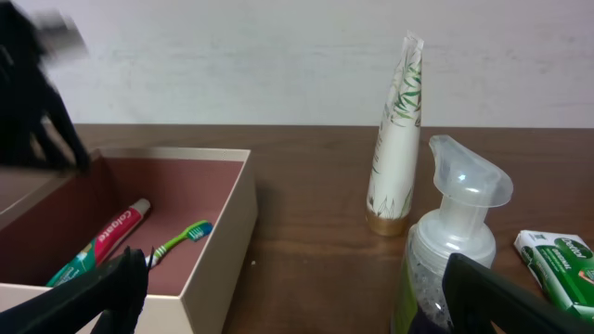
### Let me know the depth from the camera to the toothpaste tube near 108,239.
approx. 32.1 cm

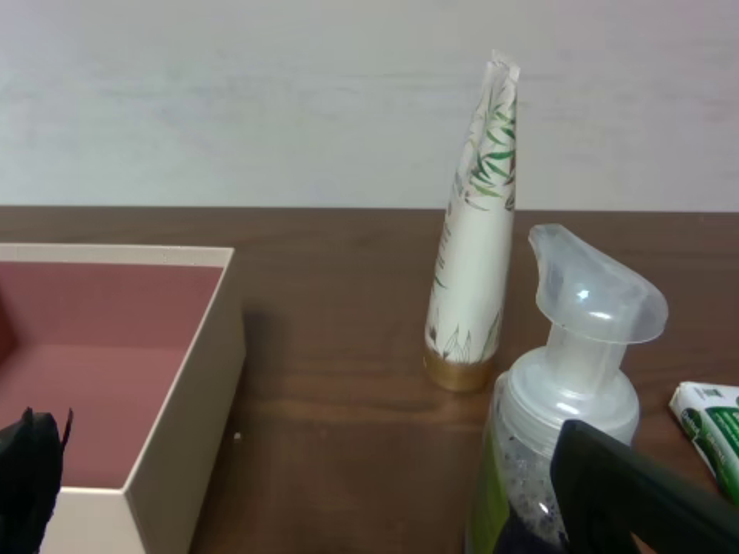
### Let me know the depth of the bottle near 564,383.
approx. 16.1 cm

